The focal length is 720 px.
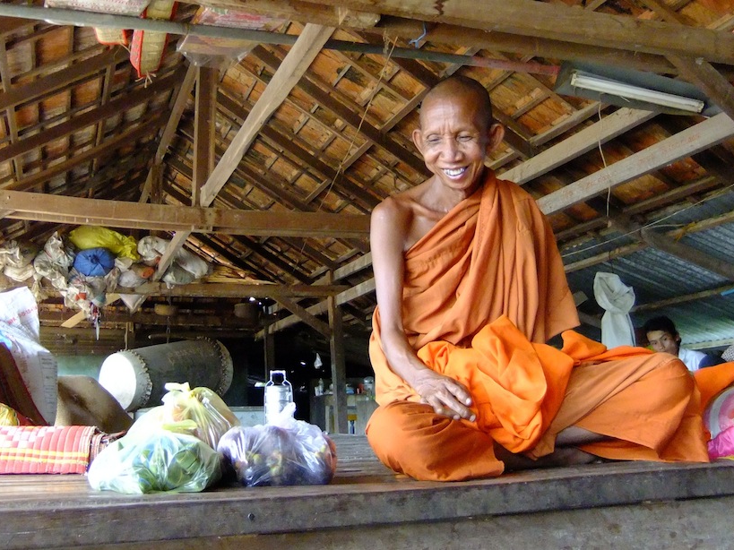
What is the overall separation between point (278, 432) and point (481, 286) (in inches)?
31.8

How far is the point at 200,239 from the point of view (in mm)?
9843

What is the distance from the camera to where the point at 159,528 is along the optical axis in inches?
48.0

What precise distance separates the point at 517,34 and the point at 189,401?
1897 mm

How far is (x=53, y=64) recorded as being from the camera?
15.8 ft

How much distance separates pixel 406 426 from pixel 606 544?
20.5 inches

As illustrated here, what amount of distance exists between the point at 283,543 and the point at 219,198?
7.89m

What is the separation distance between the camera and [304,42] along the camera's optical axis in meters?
3.06

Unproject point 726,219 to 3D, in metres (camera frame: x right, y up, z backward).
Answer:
(2.53, 0.39, -5.24)

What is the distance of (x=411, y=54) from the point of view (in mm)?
3312

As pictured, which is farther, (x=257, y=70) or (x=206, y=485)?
(x=257, y=70)

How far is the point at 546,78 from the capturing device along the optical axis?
182 inches

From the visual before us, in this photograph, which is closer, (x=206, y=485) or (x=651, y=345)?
(x=206, y=485)

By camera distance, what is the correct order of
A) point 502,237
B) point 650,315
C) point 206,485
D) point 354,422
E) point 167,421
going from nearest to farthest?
point 206,485 → point 167,421 → point 502,237 → point 650,315 → point 354,422

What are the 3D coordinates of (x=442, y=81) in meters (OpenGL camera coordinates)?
(0.24, 0.62, -2.32)

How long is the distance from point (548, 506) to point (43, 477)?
142cm

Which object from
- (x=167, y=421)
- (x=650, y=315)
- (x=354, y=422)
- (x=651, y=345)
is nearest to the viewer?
(x=167, y=421)

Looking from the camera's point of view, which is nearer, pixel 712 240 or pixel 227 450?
pixel 227 450

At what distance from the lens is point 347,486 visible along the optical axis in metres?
1.56

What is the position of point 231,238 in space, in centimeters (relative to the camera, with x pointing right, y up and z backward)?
(-182, 49, -958)

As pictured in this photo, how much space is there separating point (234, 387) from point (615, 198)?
7.96 meters

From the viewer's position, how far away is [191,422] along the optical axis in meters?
1.82

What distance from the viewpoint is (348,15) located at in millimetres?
2540
